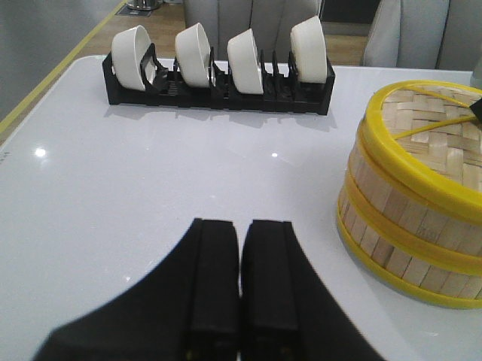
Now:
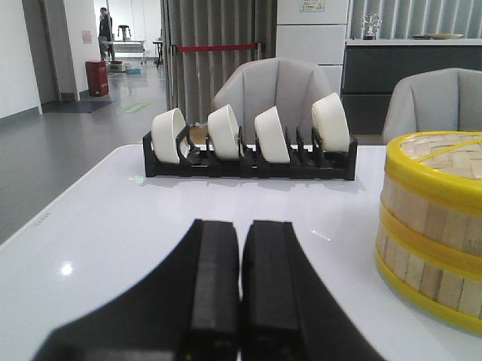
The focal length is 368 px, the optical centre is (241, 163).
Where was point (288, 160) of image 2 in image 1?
[261, 91]
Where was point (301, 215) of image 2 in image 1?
[270, 156]
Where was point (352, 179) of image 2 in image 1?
[325, 113]
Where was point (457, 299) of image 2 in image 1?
[403, 270]
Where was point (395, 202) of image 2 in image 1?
[361, 176]
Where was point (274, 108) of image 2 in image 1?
[249, 32]
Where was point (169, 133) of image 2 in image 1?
[132, 58]
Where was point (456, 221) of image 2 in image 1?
[415, 210]
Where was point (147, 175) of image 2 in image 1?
[110, 102]
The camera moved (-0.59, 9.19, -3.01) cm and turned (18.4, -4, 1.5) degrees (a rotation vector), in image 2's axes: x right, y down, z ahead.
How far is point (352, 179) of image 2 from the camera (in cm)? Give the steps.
Match in image 1: (325, 113)
Lens distortion: small
With the camera's turn undone = (325, 113) rotated by (-18.4, 4, -1.5) degrees = (354, 230)
Parallax in y = 230 - 179 = 51 px
Pixels from centre = 230 - 163 = 67 px
Depth = (focal length * move down - pixels from centre * move ahead) / parallax = (368 * 9.19 - 67 * (-3.01)) / 51 = (3381.92 - (-201.67)) / 51 = 3583.59 / 51 = 70.3 cm
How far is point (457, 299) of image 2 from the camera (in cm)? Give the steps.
Match in image 1: (403, 270)
Lens distortion: small
With the camera's turn undone = (403, 270) rotated by (-18.4, 4, -1.5) degrees = (471, 419)
Parallax in y = 419 - 299 = 120 px
Pixels from centre = 419 - 163 = 256 px
Depth = (focal length * move down - pixels from centre * move ahead) / parallax = (368 * 9.19 - 256 * (-3.01)) / 120 = (3381.92 - (-770.56)) / 120 = 4152.48 / 120 = 34.6 cm
